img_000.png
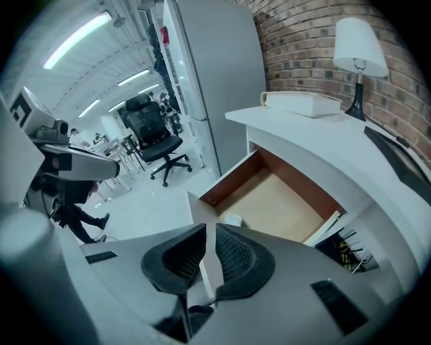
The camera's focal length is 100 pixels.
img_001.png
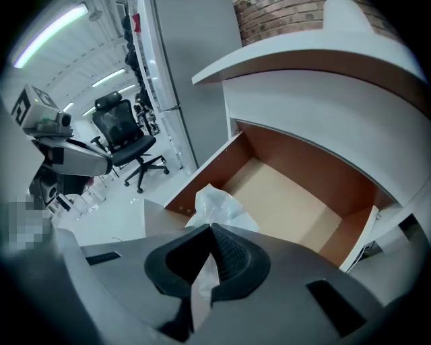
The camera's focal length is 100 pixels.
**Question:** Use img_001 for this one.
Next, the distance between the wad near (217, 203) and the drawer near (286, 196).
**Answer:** A string stretched from the wad near (217, 203) to the drawer near (286, 196) would measure 17.5 centimeters.

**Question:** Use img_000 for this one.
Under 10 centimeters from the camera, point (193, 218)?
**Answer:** Nope.

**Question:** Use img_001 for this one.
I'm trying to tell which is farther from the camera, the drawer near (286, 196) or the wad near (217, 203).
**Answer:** Of the drawer near (286, 196) and the wad near (217, 203), the camera is farther from the drawer.

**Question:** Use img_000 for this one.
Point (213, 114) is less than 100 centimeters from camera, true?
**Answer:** Yep.

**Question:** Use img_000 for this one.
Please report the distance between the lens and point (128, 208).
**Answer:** From the lens, point (128, 208) is about 109.2 centimeters away.

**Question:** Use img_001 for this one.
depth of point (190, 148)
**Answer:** Point (190, 148) is at a depth of 61.2 centimeters.

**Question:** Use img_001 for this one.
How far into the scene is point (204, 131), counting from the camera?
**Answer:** The range from the camera to point (204, 131) is 59.2 centimeters.

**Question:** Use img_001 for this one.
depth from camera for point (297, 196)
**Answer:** Measured from the camera, point (297, 196) is 18.4 centimeters away.

